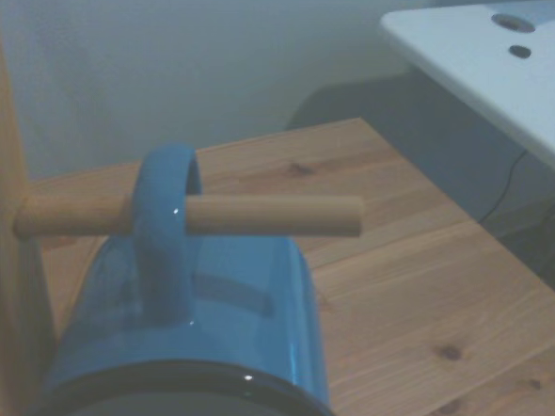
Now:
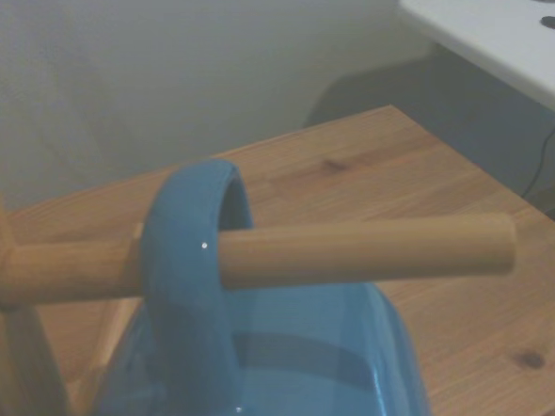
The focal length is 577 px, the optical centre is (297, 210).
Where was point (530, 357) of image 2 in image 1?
[449, 350]
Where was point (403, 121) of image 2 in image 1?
[368, 134]
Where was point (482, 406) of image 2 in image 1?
[401, 387]
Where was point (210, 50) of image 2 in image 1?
[199, 50]
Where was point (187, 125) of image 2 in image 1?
[172, 119]
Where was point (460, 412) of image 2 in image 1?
[381, 391]
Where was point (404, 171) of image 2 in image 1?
[362, 179]
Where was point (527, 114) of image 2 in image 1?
[499, 133]
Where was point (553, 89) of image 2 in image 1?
[509, 115]
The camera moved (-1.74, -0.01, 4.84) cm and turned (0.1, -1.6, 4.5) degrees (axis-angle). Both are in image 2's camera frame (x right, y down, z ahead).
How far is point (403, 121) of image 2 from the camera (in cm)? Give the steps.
In image 1: (368, 134)
Lens distortion: small
Corrected for the turn = (368, 134) rotated by (-0.1, 1.6, -4.5) degrees = (378, 129)
Disparity in x = 378 - 403 = -25 px
Pixels from centre = 378 - 297 = 81 px
Depth = (focal length · move right - pixels from centre · move ahead) / disparity = (577 · (-1.74) - 81 · 4.84) / (-25) = (-1003.98 - 392.04) / (-25) = -1396.02 / (-25) = 55.8 cm
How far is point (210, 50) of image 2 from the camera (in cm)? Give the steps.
In image 1: (199, 50)
Lens distortion: small
Corrected for the turn = (199, 50) rotated by (-0.1, 1.6, -4.5) degrees = (203, 59)
Disparity in y = 59 - 50 = 9 px, too small to triangulate
Depth by eye ≈ 79.0 cm
